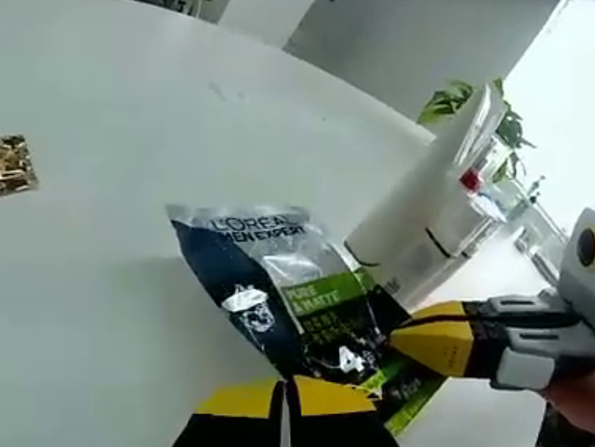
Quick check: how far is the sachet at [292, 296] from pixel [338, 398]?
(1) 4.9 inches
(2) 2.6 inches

(2) 2.6 inches

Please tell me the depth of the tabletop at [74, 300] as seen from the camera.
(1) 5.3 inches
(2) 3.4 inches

(1) 5.3 inches

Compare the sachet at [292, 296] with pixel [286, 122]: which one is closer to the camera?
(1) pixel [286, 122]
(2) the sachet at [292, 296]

(2) the sachet at [292, 296]

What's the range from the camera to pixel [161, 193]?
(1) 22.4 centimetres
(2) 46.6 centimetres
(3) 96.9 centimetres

(1) 22.4 centimetres

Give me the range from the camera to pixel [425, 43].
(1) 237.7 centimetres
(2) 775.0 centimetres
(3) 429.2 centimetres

(1) 237.7 centimetres

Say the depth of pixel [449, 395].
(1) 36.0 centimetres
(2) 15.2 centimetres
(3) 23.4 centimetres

(3) 23.4 centimetres

